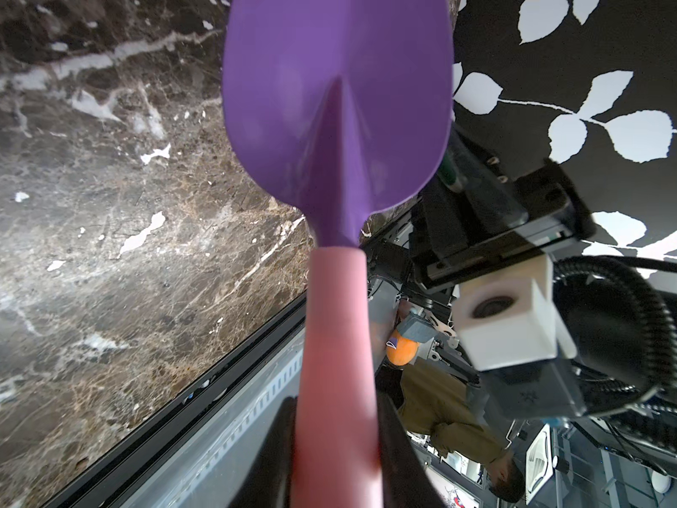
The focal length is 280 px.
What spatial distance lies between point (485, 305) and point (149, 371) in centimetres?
22.3

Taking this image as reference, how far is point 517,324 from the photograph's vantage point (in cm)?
11.1

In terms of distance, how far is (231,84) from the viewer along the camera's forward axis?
8.3 cm

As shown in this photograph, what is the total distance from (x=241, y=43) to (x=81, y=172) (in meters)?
0.111

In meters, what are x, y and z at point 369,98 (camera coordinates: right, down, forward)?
(0.010, -0.047, 0.092)

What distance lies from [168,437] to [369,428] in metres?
0.248

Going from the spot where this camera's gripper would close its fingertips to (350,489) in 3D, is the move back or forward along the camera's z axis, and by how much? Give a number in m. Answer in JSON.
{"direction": "back", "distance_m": 0.031}

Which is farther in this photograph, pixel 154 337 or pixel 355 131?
pixel 154 337

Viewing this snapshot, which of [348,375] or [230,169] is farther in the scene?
[230,169]

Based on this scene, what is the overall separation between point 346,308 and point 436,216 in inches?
4.48

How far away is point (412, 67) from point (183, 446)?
320 millimetres

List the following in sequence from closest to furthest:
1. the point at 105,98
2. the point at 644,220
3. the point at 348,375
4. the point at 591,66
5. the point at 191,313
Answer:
the point at 348,375
the point at 105,98
the point at 191,313
the point at 591,66
the point at 644,220

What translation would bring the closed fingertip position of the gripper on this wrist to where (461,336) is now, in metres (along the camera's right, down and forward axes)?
(0.054, -0.016, 0.025)

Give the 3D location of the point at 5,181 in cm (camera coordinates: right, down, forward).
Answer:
(-13.9, -2.8, 11.3)

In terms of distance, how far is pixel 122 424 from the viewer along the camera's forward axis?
19.7 centimetres

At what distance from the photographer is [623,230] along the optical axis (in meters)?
0.611

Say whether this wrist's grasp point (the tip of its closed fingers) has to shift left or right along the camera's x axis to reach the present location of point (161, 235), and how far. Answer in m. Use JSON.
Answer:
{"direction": "left", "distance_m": 0.110}

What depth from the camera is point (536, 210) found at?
0.156m

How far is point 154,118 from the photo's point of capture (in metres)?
0.153

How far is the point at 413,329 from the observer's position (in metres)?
0.917

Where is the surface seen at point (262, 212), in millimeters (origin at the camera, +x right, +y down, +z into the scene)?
(-69, -35, 252)

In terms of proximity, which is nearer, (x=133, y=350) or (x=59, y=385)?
(x=59, y=385)

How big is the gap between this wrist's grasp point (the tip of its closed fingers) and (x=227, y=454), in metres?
0.306

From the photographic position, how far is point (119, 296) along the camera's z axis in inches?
6.60

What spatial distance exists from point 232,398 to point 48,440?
6.14 inches

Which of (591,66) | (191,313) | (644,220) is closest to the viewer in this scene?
(191,313)

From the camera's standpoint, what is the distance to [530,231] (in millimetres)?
159
